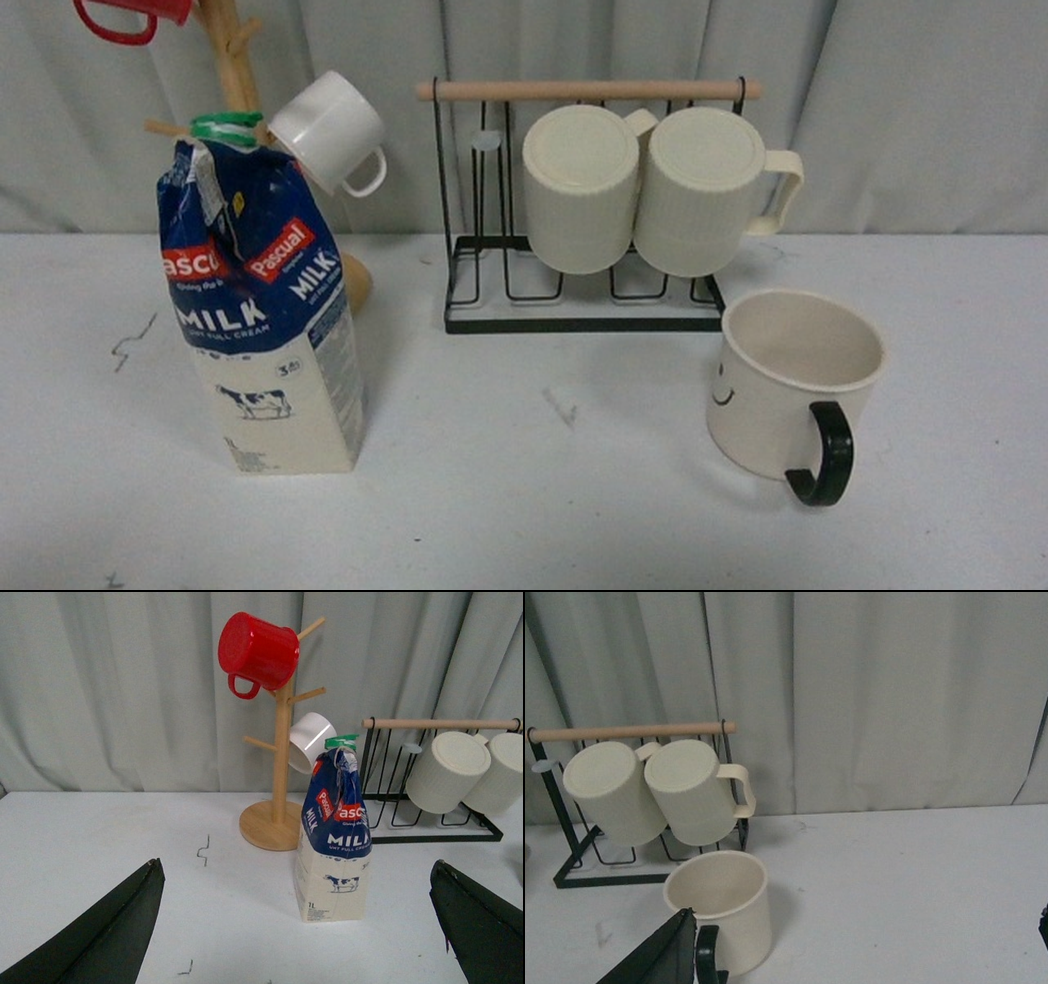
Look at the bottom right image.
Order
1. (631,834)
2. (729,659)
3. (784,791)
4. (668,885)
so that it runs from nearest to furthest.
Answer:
(668,885), (631,834), (729,659), (784,791)

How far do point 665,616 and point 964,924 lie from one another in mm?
468

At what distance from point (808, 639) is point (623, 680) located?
0.752 ft

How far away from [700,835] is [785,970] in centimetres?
17.6

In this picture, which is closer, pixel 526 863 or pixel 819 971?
pixel 819 971

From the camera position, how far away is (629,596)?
49.4 cm

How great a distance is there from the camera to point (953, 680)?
1.720 ft

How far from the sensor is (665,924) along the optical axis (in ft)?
0.296

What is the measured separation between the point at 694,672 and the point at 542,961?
0.352m

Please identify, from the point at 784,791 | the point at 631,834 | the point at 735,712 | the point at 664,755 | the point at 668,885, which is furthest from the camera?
the point at 784,791

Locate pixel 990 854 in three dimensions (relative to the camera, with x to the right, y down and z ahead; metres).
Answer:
(0.267, 0.087, 0.534)

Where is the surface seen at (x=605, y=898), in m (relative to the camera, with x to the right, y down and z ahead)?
(-0.214, 0.131, 0.509)

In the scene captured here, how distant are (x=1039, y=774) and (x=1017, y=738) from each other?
0.269 feet

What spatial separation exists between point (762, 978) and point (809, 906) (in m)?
0.104

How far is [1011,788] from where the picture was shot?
0.612 metres

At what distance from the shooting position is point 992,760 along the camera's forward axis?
1.919 feet

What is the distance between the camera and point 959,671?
518 millimetres

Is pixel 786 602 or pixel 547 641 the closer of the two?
pixel 786 602

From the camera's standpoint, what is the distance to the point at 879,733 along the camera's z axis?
1.858 ft

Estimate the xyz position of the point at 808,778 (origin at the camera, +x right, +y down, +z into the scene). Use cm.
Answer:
(3.1, -1.4, 60.9)

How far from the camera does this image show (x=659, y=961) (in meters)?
0.080

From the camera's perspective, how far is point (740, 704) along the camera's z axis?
21.57 inches

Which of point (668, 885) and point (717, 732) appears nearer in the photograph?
point (668, 885)
